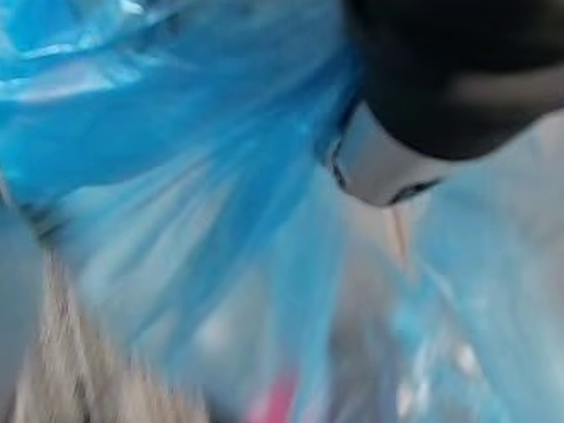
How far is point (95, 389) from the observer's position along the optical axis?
0.58 metres

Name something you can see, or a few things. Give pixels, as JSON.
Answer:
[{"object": "blue film", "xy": [141, 97]}]

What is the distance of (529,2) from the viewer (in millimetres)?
47

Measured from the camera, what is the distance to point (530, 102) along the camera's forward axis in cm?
6.0

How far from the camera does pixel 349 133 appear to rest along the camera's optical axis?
88 millimetres

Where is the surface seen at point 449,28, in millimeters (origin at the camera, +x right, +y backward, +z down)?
(18, -52, -19)

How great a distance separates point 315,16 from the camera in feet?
0.27

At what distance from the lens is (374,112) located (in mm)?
75

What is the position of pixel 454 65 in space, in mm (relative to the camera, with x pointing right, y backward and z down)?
(19, -56, -16)

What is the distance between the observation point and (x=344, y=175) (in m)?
0.10

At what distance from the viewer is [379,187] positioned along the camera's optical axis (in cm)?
9.4
